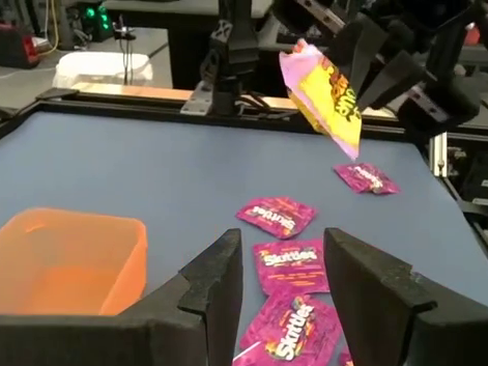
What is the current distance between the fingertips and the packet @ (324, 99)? 12.8 cm
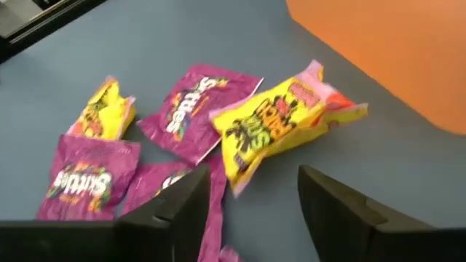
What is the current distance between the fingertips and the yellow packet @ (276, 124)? 2.7 cm
